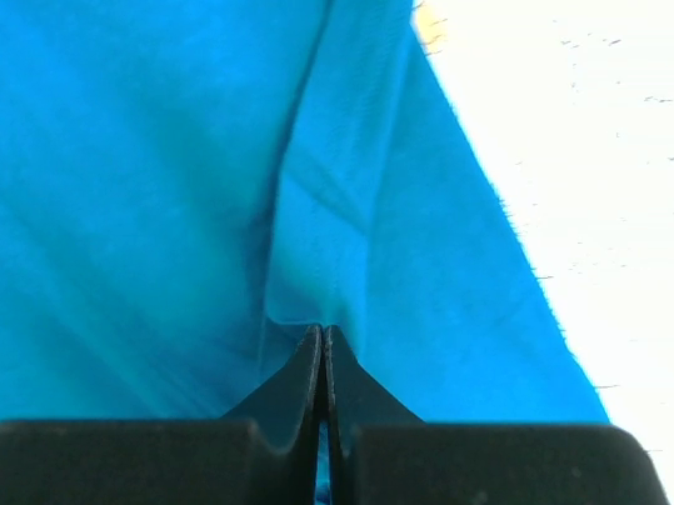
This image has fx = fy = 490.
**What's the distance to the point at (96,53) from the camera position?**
14.4 centimeters.

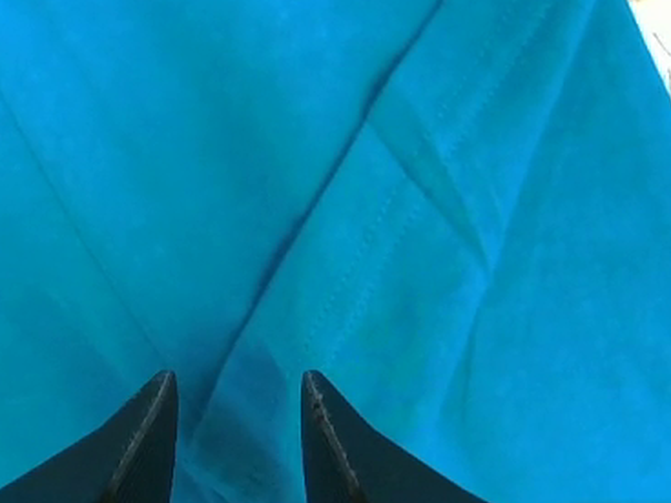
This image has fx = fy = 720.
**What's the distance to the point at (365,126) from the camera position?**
16.4 centimeters.

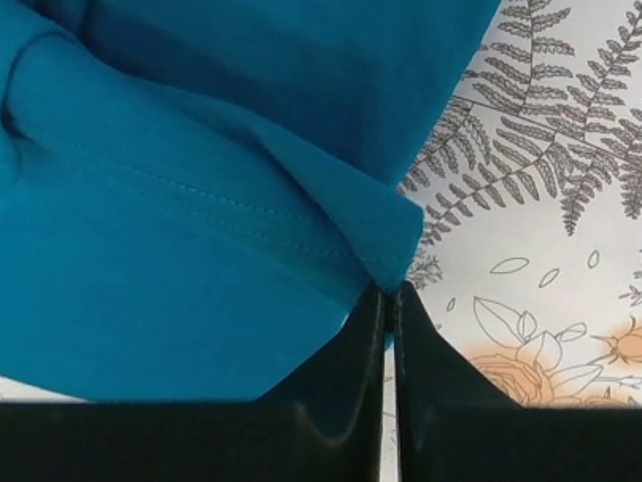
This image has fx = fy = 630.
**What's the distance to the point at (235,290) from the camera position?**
19.9 centimeters.

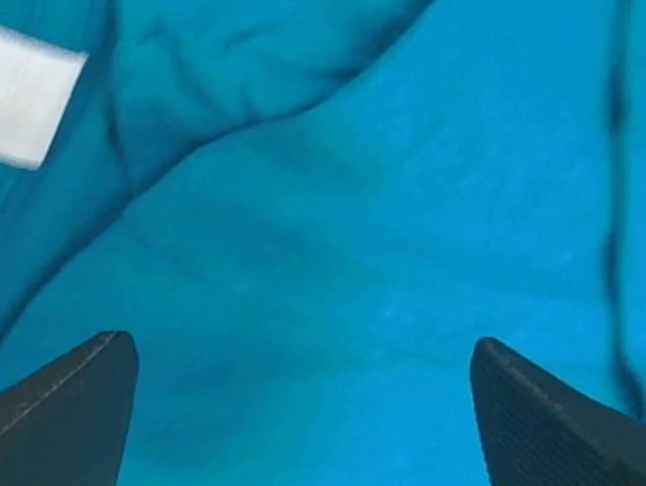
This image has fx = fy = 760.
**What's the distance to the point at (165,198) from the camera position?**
16.1 centimeters.

